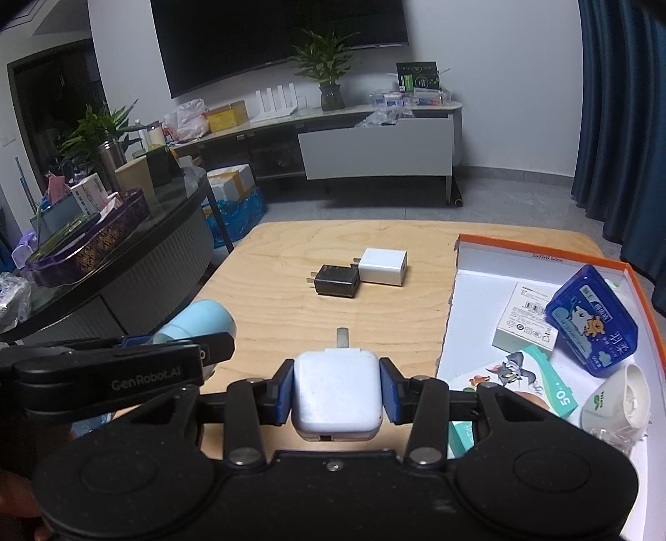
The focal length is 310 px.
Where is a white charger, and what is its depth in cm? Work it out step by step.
Location: (336, 404)
Opposite edges: (294, 384), (380, 384)
Size in pixels = 380 - 294 = 86 px
Real size ≈ 3.3 cm
Distance from the camera = focal length * real size / size in pixels = 310 * 3.3 / 86 = 11.9 cm
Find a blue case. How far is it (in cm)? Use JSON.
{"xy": [590, 318], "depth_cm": 19.1}
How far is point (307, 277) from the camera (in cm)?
38.4
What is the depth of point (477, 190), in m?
1.337
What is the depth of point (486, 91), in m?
1.129
